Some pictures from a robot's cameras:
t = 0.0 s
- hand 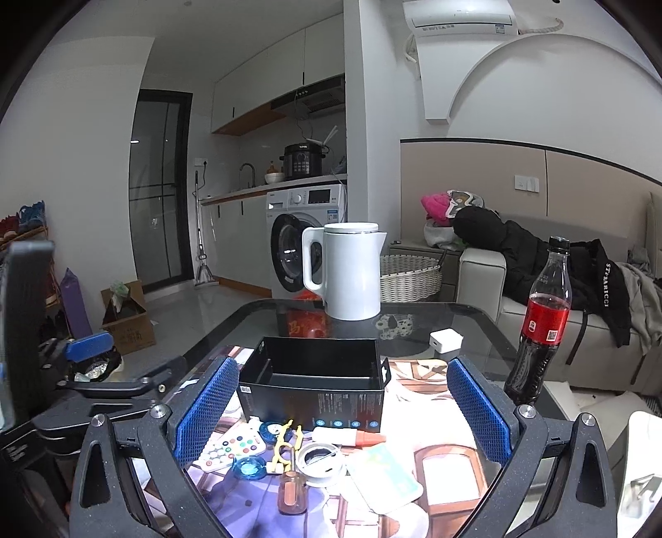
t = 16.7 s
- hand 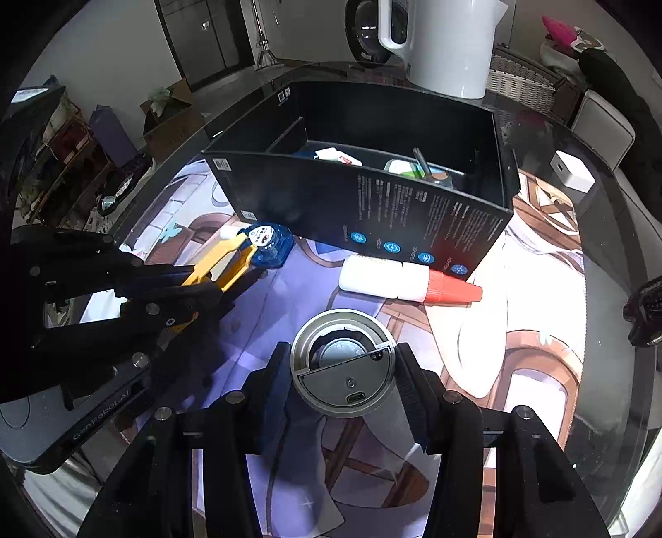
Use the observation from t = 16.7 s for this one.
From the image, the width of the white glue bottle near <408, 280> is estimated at 0.8 in.
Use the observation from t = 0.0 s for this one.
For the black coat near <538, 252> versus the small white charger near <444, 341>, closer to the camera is the small white charger.
